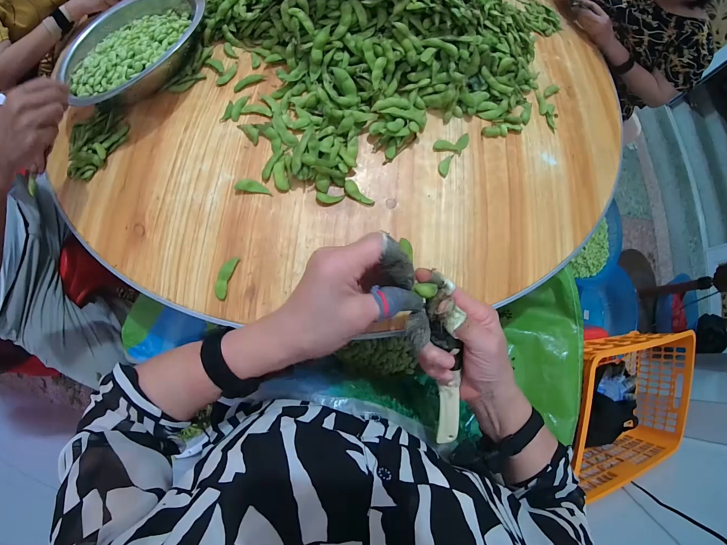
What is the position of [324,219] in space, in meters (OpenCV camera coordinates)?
(-0.042, -0.058, 0.361)

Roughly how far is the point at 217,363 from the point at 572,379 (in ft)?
1.73

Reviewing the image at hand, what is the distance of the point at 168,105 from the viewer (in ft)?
1.17

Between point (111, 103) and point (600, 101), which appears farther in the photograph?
point (600, 101)

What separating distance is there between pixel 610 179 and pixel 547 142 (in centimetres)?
14.3

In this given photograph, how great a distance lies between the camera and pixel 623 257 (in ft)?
3.94

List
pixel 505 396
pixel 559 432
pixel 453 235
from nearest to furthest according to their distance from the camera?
pixel 505 396, pixel 453 235, pixel 559 432

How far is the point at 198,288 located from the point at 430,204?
27.8cm

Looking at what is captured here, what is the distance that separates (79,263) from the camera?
1.976 ft

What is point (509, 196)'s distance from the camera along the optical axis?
0.40 meters

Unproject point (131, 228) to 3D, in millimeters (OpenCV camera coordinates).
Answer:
(-276, -53, 328)

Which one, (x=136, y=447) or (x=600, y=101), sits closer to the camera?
(x=136, y=447)

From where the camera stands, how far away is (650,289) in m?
1.09

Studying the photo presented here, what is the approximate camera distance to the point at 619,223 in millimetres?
828

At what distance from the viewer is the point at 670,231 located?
1.18 metres

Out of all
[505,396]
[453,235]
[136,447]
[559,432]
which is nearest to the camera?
[136,447]

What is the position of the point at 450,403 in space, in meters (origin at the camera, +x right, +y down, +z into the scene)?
(0.087, 0.130, 0.306)

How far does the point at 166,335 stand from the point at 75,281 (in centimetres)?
44.2

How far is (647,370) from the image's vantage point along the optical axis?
0.62 metres

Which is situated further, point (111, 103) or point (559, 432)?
point (559, 432)

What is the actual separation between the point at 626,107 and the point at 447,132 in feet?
2.44

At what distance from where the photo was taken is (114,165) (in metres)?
0.33

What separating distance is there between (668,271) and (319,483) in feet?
6.04
